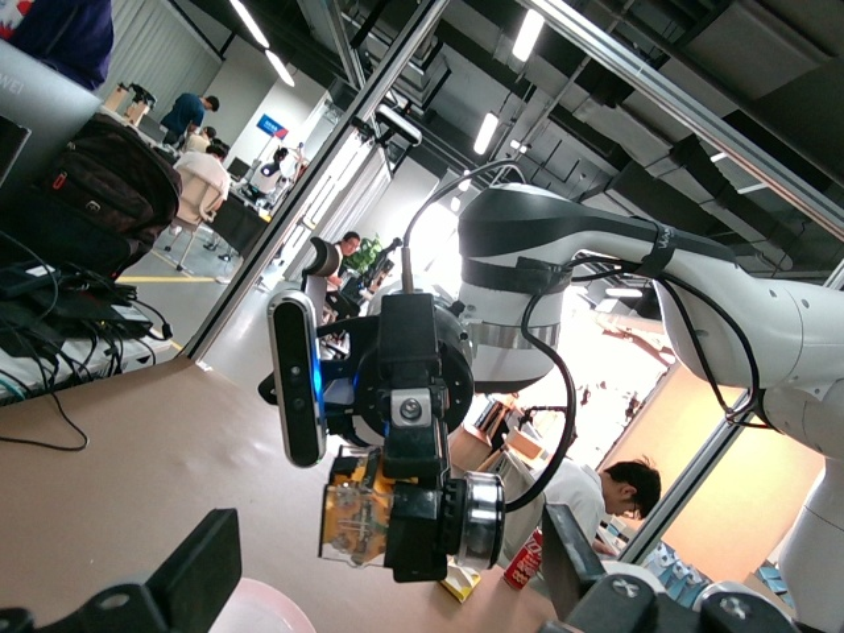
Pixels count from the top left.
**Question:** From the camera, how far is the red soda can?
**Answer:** 51.3 inches

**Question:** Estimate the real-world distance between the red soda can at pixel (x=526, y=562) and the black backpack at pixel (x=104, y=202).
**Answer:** 54.1 inches

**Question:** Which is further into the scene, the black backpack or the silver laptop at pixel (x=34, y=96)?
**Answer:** the black backpack

